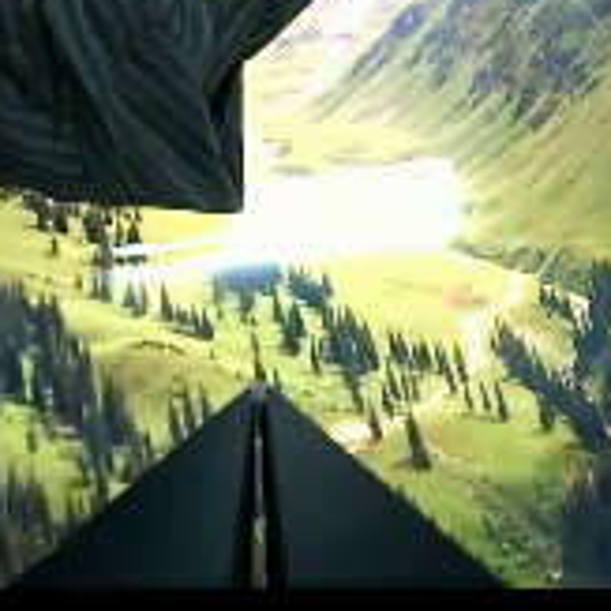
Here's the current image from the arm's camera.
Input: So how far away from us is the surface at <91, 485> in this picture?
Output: 17.6 in.
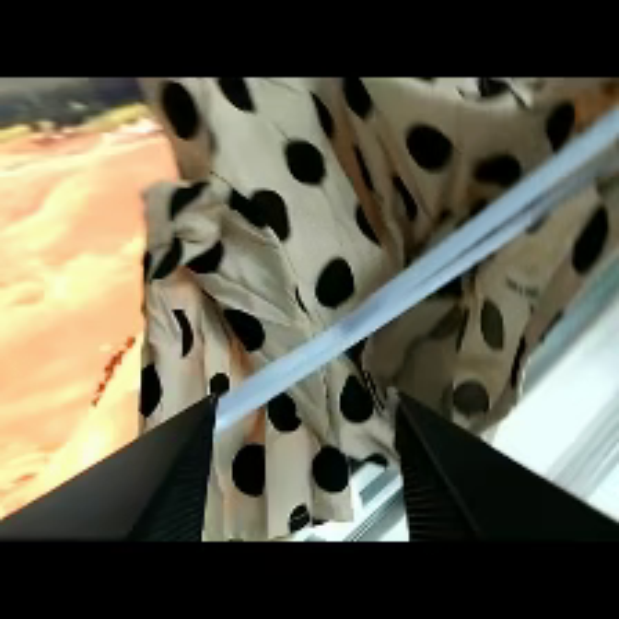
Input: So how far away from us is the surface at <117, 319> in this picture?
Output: 14.0 in.
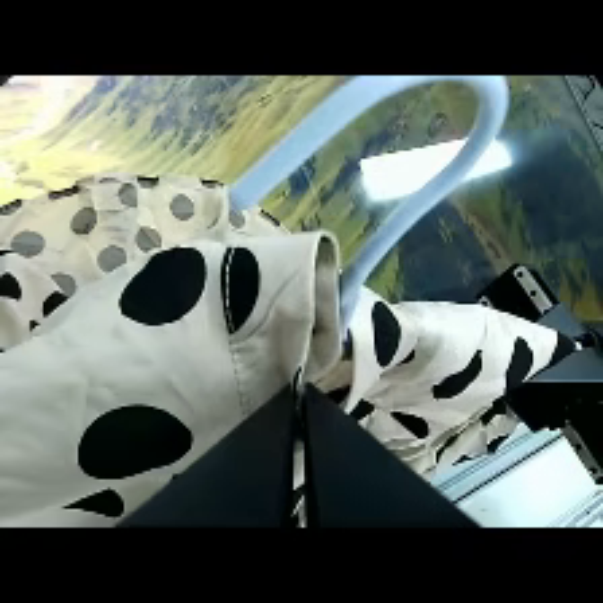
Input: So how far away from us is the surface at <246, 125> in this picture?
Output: 29.3 in.
